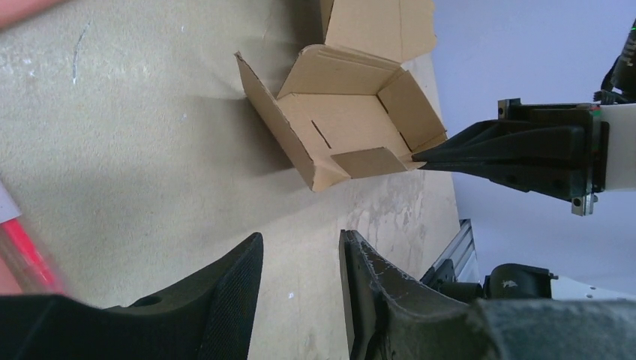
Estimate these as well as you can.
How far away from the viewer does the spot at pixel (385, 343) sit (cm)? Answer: 6.1 cm.
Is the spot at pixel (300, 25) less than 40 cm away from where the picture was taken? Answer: Yes.
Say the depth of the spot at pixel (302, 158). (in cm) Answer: 21.5 cm.
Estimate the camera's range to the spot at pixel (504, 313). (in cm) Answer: 3.3 cm.
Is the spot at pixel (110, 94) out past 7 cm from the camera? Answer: Yes.
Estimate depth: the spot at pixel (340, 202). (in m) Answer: 0.327 m.
